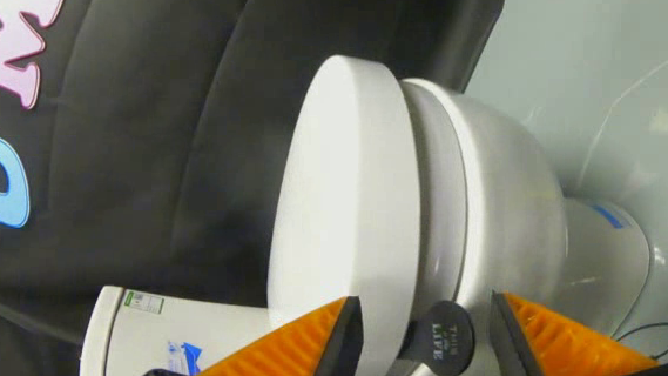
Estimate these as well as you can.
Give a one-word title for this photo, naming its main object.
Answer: Toilet
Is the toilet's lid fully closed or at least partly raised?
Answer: The lid is at least partly raised.
In this picture, how far from the camera is the floor located at (661, 32)?
Answer: around 374mm
How much more distant from the viewpoint is point (146, 116) than point (604, 9)?
Answer: around 312mm
What's the range from the camera to point (230, 205)?
Answer: around 978mm
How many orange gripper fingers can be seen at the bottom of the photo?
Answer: There are two orange gripper fingers.
